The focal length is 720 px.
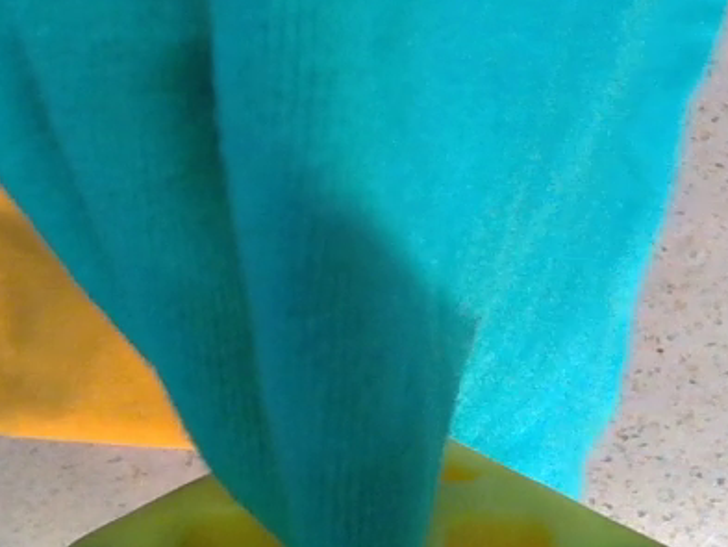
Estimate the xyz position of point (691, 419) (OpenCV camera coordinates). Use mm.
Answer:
(136, 60, 306)

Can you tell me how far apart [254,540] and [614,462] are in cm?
27.6

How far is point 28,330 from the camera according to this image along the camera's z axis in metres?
0.307

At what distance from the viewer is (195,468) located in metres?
0.372

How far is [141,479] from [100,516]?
0.034 metres

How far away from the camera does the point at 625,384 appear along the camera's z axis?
31.2 cm

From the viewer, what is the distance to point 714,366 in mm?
302

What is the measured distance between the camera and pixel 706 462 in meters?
0.306

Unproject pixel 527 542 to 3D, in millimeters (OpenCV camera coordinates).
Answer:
(16, 26, 72)

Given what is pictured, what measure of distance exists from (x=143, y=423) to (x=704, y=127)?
0.264m

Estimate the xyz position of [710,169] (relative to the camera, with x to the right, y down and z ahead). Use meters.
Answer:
(0.144, -0.043, 0.297)

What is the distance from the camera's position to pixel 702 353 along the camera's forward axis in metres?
0.303

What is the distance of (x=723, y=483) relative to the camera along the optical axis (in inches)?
12.00

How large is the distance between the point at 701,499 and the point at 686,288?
0.288 feet

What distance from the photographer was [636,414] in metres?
0.312

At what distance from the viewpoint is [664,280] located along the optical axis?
0.305 meters
